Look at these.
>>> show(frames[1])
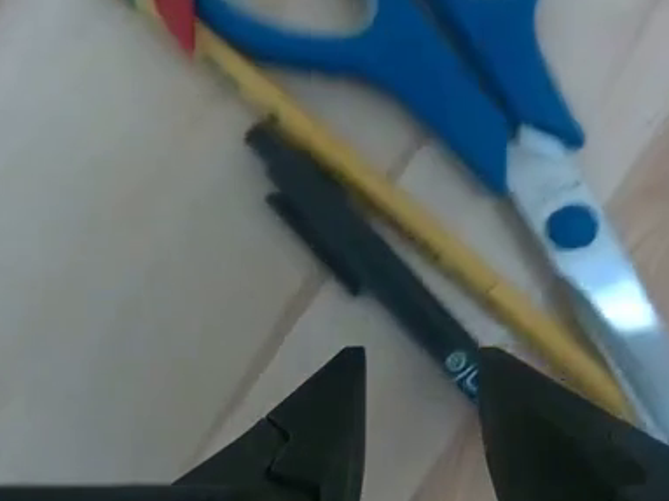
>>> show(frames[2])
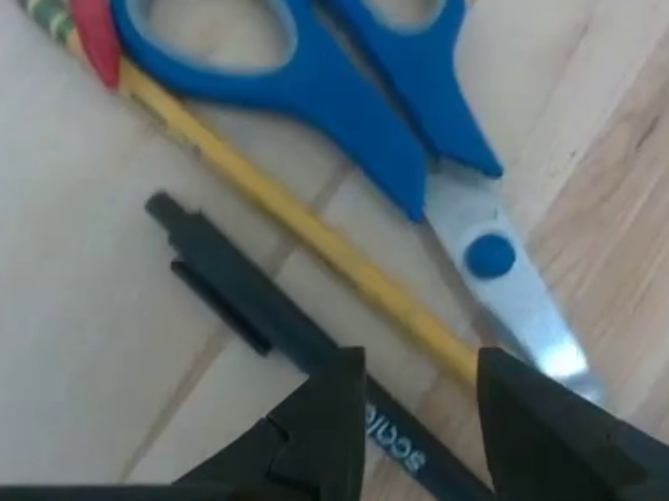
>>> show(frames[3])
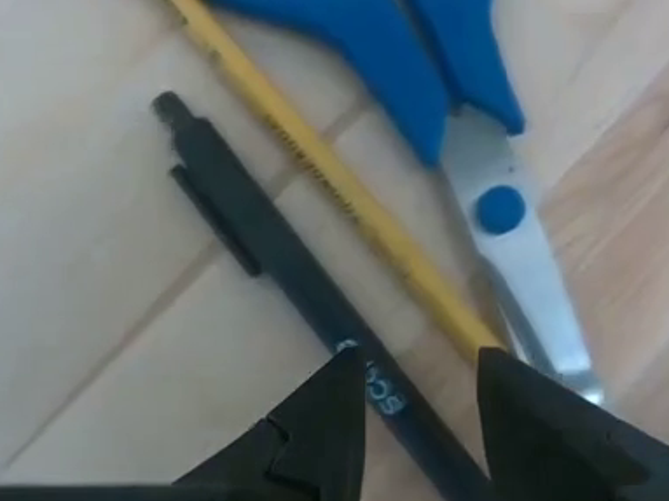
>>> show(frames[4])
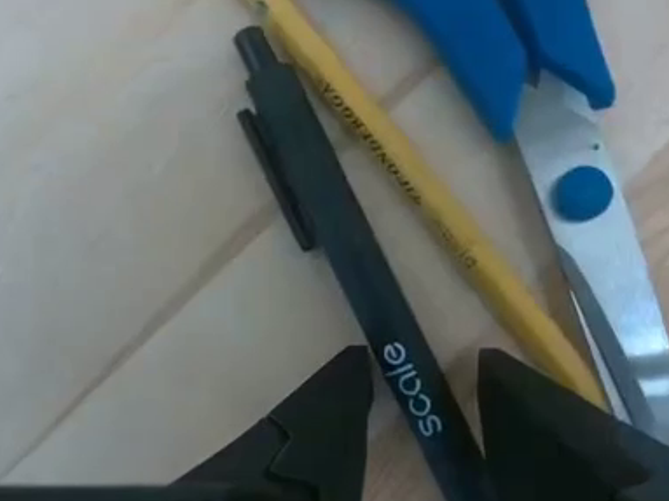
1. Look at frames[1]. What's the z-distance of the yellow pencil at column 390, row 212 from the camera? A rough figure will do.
13 cm
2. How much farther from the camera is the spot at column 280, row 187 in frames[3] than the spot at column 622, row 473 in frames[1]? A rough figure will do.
7 cm
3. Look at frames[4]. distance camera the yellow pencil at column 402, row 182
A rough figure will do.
11 cm
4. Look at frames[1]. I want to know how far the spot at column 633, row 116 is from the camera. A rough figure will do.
13 cm
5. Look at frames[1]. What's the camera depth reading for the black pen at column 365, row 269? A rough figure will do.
12 cm
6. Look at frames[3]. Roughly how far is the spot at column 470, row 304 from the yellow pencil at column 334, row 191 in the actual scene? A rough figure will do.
4 cm
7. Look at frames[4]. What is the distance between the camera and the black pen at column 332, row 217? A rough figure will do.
10 cm
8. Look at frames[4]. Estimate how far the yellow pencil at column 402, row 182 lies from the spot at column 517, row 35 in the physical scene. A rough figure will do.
4 cm
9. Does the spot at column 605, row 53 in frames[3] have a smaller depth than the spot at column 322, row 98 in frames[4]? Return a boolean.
False
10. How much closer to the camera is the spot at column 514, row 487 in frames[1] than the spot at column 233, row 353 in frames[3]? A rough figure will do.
4 cm
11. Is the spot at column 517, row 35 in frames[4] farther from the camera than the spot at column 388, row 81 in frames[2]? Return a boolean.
False
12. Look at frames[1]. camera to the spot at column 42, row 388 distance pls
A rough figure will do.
12 cm
